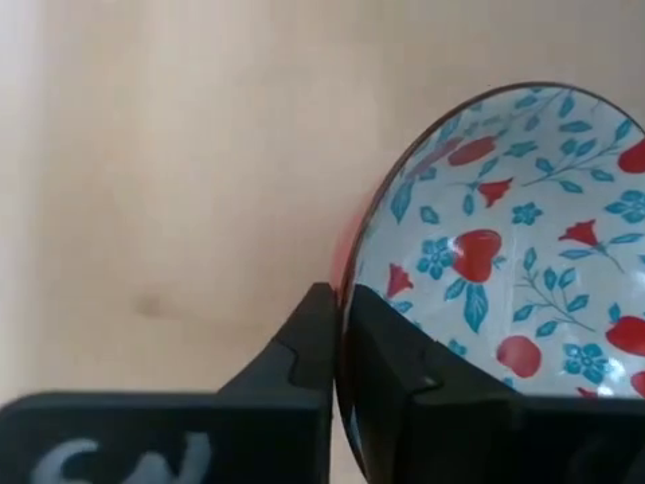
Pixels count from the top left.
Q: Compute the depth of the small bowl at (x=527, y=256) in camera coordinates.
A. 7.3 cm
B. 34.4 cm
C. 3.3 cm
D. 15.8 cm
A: D
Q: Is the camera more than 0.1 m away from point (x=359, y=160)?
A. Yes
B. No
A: A
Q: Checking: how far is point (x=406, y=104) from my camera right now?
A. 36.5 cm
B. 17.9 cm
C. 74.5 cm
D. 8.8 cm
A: B
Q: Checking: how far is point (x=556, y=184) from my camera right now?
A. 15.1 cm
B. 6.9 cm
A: A
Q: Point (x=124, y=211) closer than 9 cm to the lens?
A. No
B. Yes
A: A
